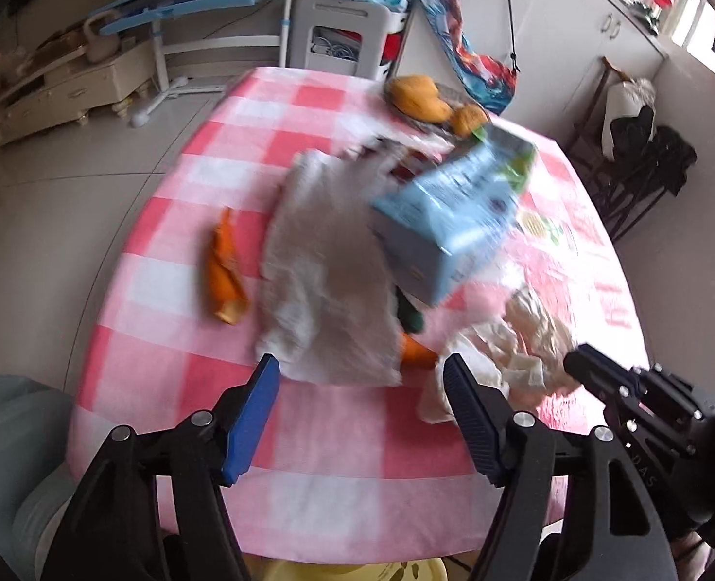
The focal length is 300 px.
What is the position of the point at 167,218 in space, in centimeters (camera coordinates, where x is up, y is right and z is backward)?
(5.3, -14.1, -18.6)

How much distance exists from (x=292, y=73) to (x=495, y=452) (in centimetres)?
43.9

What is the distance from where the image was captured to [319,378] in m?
0.15

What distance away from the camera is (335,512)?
12.4cm

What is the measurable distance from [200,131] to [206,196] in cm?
9.9

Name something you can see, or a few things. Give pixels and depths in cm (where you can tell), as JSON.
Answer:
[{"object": "crumpled white tissue", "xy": [515, 351], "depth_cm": 15.2}, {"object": "yellow basin", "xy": [351, 579]}, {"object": "grey seat", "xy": [1, 429]}, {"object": "blue milk carton", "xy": [452, 220], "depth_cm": 11.8}, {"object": "grey paper napkin", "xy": [326, 278], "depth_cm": 15.4}]

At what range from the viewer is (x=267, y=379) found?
0.10 metres

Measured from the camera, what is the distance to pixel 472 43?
0.77 meters

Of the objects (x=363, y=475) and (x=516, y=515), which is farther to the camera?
(x=363, y=475)

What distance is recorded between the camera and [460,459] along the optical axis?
0.489 ft

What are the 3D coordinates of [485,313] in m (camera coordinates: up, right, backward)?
(-0.017, 0.092, -0.201)

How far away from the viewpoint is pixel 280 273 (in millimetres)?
172

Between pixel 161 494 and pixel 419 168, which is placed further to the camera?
pixel 419 168

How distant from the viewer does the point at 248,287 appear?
0.581 ft

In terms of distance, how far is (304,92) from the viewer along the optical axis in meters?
0.30

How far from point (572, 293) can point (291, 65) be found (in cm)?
121.8

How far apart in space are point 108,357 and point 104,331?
18 millimetres

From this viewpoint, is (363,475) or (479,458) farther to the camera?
(363,475)
